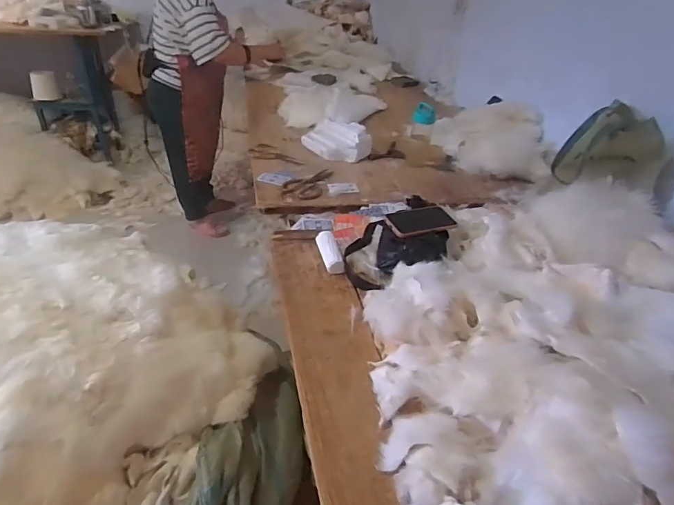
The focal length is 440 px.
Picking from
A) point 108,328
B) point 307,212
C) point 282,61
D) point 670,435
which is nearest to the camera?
point 670,435

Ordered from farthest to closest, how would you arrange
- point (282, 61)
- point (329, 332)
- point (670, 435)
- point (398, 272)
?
point (282, 61)
point (398, 272)
point (329, 332)
point (670, 435)

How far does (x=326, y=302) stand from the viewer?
87.1 cm

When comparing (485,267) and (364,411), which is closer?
(364,411)

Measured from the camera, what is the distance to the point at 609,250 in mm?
1020

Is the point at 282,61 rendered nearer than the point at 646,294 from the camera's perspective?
No

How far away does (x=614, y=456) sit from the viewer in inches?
20.90

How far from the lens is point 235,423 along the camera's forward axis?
1.04m

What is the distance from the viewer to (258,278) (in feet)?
8.48

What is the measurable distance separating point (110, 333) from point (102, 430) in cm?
22.0

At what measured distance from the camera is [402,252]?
0.94 metres

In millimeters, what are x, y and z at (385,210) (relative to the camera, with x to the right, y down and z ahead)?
(134, -118, 1212)

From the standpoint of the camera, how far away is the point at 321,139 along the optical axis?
4.866ft

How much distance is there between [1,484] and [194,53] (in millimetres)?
1926

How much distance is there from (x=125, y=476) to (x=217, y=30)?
193.3cm

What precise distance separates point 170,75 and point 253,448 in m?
1.92

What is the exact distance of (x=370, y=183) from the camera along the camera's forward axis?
134.2 cm

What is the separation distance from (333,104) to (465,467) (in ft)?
5.01

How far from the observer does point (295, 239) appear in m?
1.07

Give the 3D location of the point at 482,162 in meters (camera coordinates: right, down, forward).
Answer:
(0.525, -0.327, 1.589)

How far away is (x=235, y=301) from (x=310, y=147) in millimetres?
1114

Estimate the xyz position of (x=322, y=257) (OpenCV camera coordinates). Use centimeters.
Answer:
(-3.3, 1.2, 100.1)

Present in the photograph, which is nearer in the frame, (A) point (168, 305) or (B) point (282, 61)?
(A) point (168, 305)
